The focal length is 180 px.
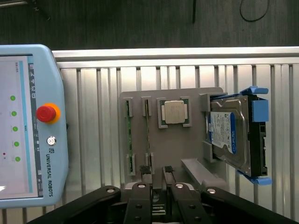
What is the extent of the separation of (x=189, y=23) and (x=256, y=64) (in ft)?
3.257

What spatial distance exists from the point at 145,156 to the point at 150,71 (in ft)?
0.553

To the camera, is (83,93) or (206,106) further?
(83,93)

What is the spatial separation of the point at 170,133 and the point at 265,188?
237 millimetres

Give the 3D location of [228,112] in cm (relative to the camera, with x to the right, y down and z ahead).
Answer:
(11.6, -0.3, 26.9)

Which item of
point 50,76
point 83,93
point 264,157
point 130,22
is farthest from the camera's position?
point 130,22

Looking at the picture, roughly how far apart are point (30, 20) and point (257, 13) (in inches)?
60.19

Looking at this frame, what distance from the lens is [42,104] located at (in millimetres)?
324

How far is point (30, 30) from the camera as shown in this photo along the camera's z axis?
3.888 feet

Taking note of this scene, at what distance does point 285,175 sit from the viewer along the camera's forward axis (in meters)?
0.387

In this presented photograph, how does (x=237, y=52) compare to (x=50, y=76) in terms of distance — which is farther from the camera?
(x=237, y=52)

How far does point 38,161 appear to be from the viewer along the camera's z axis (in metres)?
0.334

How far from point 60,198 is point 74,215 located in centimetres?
31.8

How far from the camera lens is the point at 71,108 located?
14.39 inches

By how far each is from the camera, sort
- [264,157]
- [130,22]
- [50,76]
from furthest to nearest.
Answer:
[130,22], [50,76], [264,157]

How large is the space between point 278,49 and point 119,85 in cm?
34.2

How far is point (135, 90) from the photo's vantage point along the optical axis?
1.212 ft

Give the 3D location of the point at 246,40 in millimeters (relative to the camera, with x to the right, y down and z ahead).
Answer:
(677, -508, 1260)

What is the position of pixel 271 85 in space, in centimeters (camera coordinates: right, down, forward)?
(26.1, -6.0, 38.6)

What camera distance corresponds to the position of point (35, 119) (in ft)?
1.080

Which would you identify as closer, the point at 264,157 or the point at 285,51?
the point at 264,157

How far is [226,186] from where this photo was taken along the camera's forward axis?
23.4 centimetres

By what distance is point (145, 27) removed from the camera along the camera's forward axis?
1.216 metres
